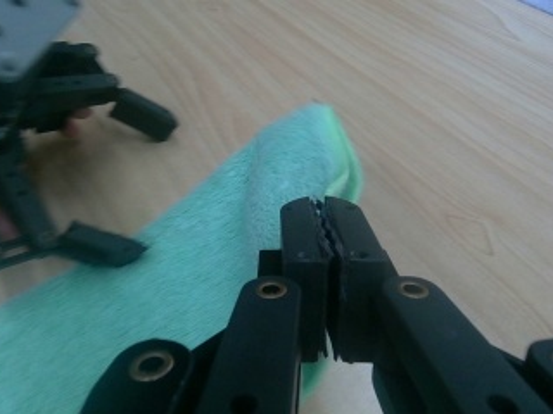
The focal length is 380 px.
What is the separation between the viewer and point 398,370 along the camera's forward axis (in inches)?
2.61

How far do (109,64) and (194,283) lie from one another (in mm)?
223

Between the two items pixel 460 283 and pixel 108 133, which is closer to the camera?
pixel 460 283

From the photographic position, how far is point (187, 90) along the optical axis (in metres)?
0.292

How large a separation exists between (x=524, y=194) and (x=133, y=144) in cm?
25.5

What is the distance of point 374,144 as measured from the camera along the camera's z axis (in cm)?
24.7

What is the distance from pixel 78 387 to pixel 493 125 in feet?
0.944

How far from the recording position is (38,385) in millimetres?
185

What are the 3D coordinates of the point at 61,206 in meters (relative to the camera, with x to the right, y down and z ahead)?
(-0.138, -0.001, 0.243)

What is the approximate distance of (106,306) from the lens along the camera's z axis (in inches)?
7.92

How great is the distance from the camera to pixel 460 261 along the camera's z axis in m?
0.199

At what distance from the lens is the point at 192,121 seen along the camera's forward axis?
0.897 ft

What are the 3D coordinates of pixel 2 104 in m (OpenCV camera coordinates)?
(-0.116, -0.044, 0.161)

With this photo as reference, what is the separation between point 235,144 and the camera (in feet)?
0.846

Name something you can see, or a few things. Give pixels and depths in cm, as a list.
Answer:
- towel (178, 276): 20.3 cm

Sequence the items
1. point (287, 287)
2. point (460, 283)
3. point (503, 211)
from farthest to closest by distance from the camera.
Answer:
point (503, 211) > point (460, 283) > point (287, 287)

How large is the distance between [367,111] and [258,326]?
0.755ft

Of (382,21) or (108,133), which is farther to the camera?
(382,21)
